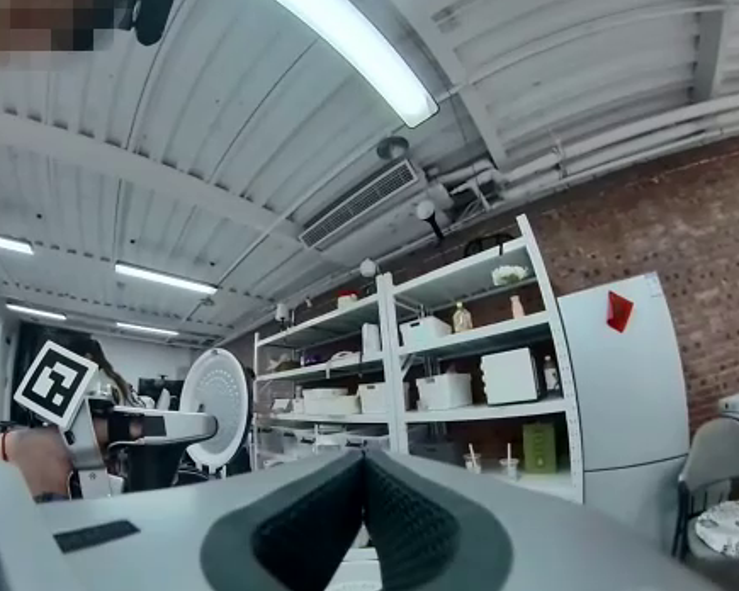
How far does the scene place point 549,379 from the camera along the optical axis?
1121 mm

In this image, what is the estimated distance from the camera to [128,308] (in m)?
3.707

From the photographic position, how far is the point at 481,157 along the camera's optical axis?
1912mm

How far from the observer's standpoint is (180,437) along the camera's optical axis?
0.179 meters

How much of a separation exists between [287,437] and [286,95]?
8.623 ft

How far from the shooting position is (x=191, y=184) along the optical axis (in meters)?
1.770

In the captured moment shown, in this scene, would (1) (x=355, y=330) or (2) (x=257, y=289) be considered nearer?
(1) (x=355, y=330)

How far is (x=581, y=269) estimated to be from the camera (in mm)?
1523

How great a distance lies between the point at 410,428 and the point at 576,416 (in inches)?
44.31

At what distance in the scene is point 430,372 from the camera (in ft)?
6.481

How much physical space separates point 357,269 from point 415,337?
1.400 meters

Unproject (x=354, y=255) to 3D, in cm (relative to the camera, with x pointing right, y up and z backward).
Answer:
(-15.4, 40.9, -262.0)

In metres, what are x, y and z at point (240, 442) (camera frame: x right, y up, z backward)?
(-0.251, -0.278, -0.414)

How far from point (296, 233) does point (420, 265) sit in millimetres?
1263

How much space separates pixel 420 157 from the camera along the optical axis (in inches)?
75.60

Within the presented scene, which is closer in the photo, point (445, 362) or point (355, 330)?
point (445, 362)

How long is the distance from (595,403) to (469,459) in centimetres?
70.8

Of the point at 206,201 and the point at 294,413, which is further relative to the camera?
the point at 294,413

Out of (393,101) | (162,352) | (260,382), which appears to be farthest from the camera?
(162,352)

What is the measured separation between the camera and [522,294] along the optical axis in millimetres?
1748

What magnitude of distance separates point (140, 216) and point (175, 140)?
42.60 inches

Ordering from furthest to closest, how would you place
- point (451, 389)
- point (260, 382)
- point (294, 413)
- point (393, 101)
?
point (260, 382) → point (294, 413) → point (451, 389) → point (393, 101)

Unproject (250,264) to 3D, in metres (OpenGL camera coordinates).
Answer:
(-1.523, 0.427, -3.143)
